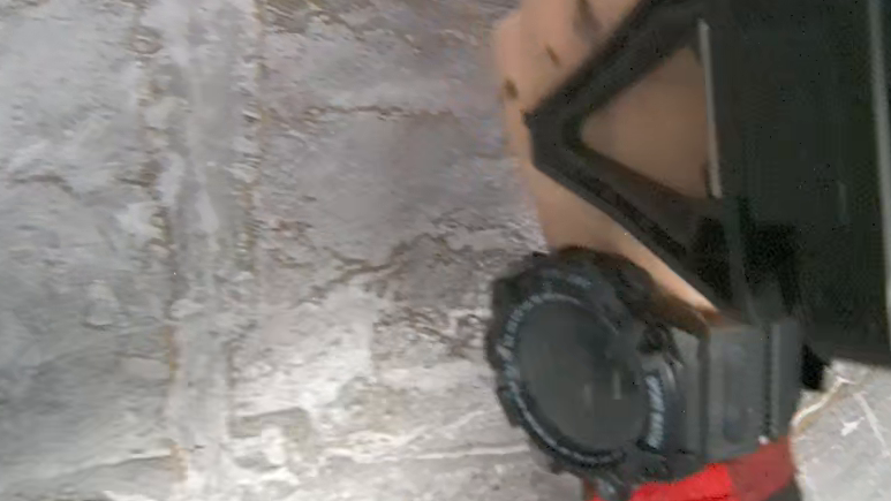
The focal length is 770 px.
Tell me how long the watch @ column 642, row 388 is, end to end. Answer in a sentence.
The true length of the watch @ column 642, row 388, not its pixel size, is 7.3 centimetres.
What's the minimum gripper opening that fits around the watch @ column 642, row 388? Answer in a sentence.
To grasp the watch @ column 642, row 388, the gripper must open about 5.2 centimetres.
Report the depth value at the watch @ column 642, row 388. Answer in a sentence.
In this image, the depth of the watch @ column 642, row 388 is roughly 17.9 centimetres.
